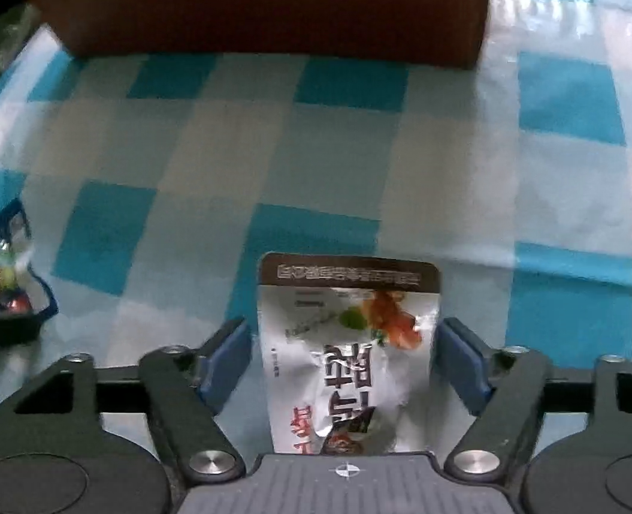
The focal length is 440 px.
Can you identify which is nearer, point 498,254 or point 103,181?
point 498,254

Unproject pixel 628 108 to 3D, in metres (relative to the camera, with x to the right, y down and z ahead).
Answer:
(0.155, -0.072, 0.174)

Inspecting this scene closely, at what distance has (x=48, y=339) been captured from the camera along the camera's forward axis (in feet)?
0.648

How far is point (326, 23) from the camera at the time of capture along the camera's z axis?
0.197 m

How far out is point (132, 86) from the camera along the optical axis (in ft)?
0.796

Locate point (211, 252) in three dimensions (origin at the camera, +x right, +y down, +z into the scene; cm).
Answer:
(-4.6, -0.2, 19.3)

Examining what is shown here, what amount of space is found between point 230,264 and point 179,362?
3.71 inches

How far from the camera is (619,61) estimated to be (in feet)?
0.606

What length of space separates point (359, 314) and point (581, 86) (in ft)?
0.545

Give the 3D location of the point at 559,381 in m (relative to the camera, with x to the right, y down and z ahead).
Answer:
(0.050, 0.027, 0.081)

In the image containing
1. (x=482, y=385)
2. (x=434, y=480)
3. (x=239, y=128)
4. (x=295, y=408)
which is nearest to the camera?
(x=434, y=480)

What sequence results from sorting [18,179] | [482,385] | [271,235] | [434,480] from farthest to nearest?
[18,179]
[271,235]
[482,385]
[434,480]

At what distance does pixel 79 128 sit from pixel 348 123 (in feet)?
0.550

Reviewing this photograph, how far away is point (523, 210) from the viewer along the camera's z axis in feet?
0.560

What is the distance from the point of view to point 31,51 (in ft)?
0.994

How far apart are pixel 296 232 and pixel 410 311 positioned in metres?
0.072

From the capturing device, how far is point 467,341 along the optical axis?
11.0 cm

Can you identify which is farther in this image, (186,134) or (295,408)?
(186,134)

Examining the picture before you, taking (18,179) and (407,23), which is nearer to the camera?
(407,23)

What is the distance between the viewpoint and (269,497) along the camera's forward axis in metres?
0.053

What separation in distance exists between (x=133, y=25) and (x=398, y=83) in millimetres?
163

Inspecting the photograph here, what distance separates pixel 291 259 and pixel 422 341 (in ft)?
0.154

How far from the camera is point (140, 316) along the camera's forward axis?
0.625ft
